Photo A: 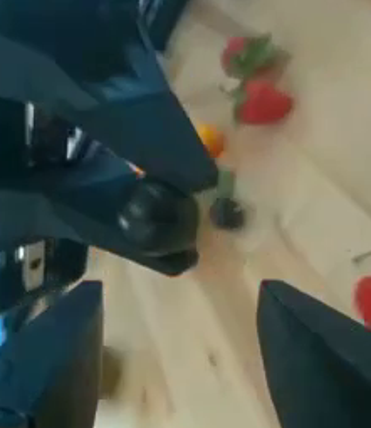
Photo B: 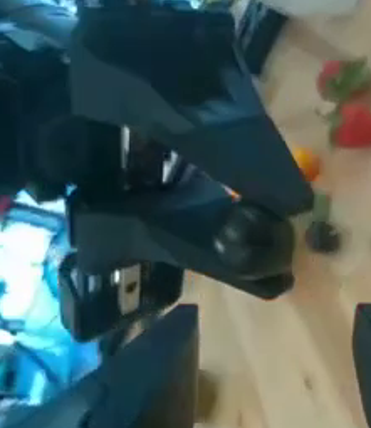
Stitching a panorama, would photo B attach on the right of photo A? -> no
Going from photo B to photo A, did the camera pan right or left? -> right
